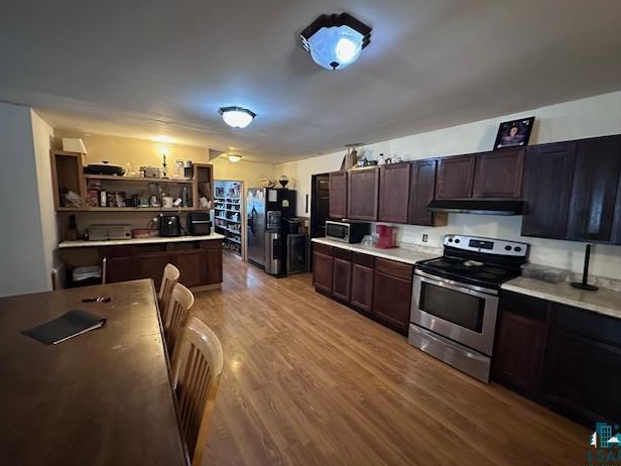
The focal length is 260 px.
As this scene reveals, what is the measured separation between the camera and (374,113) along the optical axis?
8.71 ft

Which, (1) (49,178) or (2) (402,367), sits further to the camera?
(1) (49,178)

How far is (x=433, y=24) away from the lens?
1.32 meters

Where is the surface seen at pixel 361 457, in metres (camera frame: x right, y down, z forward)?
(0.31, 1.37, 1.60)

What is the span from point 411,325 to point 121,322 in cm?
264

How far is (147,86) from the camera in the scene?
2126mm

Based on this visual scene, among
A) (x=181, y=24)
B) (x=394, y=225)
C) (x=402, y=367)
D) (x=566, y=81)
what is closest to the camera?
(x=181, y=24)

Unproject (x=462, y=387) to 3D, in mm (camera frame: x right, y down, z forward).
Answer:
(1297, 1322, 2240)

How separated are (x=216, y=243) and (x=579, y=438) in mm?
4401

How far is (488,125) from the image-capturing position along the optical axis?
2.81m

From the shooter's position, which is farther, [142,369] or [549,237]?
[549,237]

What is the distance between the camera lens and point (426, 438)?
5.74 feet

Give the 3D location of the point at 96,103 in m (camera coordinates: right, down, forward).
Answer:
(-2.13, -1.29, 2.55)

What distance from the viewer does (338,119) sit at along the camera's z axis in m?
2.86

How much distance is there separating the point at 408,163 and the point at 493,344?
2.08 m

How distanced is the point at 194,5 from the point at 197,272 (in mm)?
3656

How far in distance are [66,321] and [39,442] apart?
1.00 metres

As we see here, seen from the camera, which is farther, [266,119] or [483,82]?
[266,119]

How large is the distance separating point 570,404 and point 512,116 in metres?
2.53

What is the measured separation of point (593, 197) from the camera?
1.99 m

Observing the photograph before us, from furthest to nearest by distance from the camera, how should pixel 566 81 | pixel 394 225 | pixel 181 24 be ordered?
1. pixel 394 225
2. pixel 566 81
3. pixel 181 24

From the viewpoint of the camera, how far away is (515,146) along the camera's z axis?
241cm

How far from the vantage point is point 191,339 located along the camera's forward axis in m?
1.08
